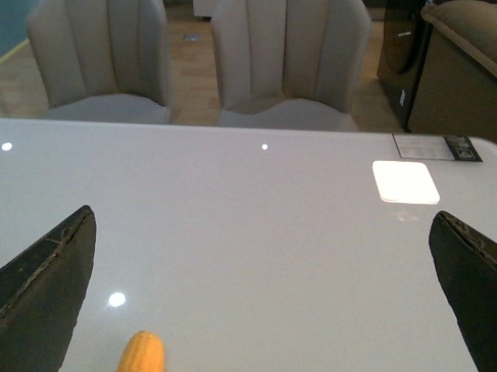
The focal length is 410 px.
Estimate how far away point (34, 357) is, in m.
0.074
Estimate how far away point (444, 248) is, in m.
0.095
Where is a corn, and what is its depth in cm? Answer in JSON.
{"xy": [143, 356], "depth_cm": 37.1}
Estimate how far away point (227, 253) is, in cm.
54.1
